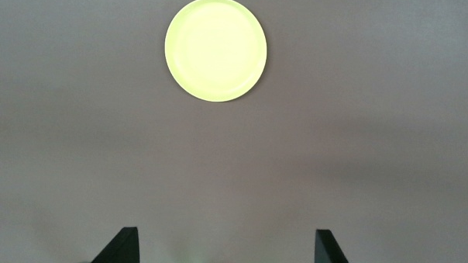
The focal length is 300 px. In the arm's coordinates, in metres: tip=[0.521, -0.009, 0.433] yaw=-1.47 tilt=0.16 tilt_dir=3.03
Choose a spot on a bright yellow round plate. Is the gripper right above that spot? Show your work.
Bright yellow round plate: pixel (215, 44)
Going straight down, the gripper lands at: (249, 97)
Gap right in the image ≈ -0.061 m
Gap up in the image ≈ 0.100 m
Image right, in the arm's axes = (cos(yaw), sin(yaw)) = (cos(-1.47), sin(-1.47)) = (0.101, -0.995)
Image up, in the arm's axes = (-sin(yaw), cos(yaw)) = (0.995, 0.101)
Move = gap right × image right + gap up × image up = -0.061 × (0.101, -0.995) + 0.100 × (0.995, 0.101) = (0.093, 0.071) m
Goal = tip + move = (0.521, -0.009) + (0.093, 0.071) = (0.614, 0.062) m
Distance to move = √(0.093² + 0.071²) = 0.117 m
Lined up (within 0.02 m)? 0.117 ≥ 0.02, so no
